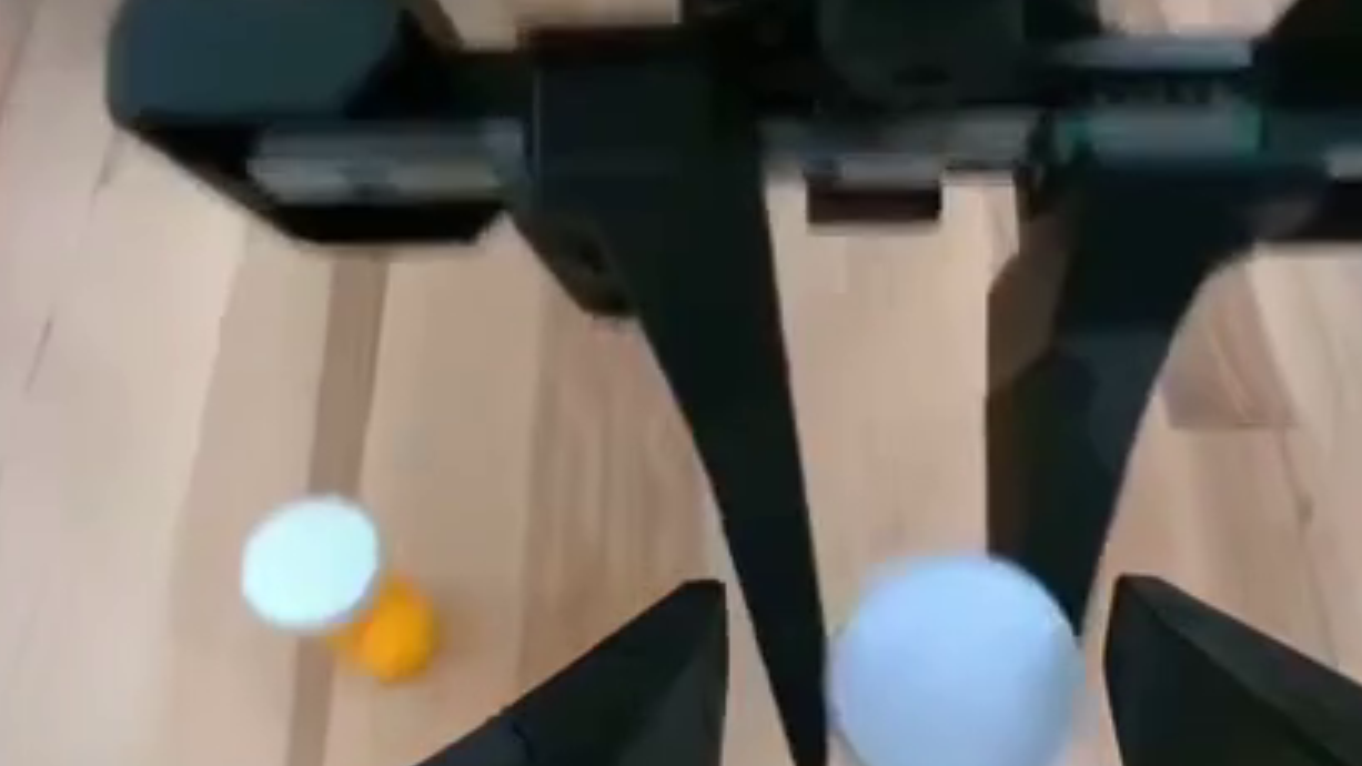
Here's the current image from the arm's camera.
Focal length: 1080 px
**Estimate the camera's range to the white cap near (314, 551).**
21.1 centimetres.

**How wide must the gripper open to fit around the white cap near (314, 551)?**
2.6 centimetres.

